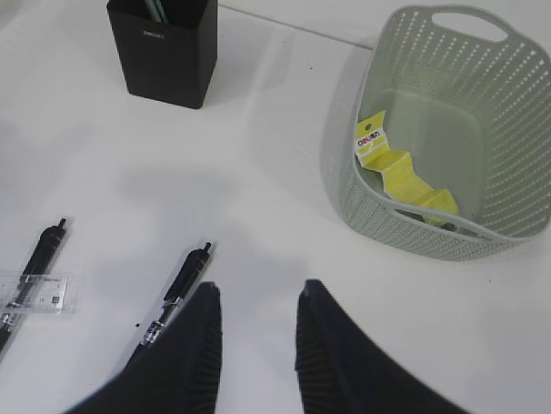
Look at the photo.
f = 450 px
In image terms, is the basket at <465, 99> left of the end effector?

No.

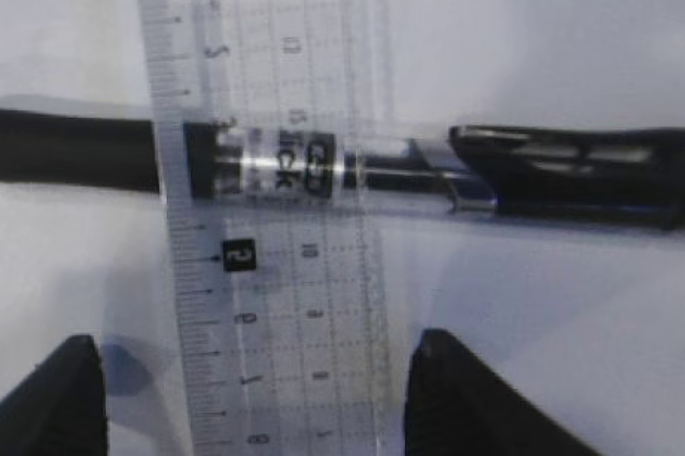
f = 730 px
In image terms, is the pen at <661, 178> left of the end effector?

No.

